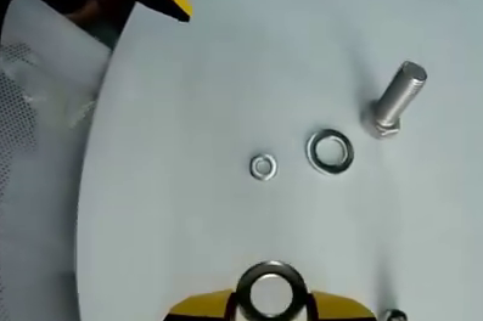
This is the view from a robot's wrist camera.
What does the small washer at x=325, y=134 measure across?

0.033 meters

